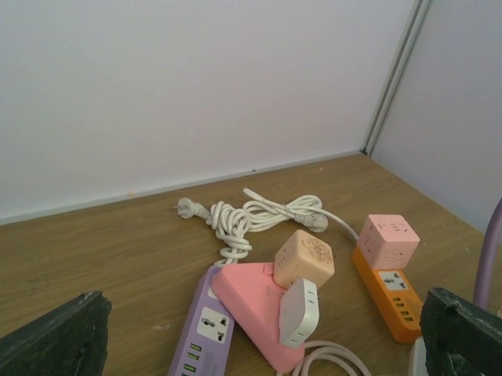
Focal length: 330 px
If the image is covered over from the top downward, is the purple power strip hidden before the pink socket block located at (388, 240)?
No
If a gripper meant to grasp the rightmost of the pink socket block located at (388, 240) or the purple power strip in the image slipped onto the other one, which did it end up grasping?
The purple power strip
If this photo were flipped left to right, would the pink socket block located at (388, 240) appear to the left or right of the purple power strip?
Left
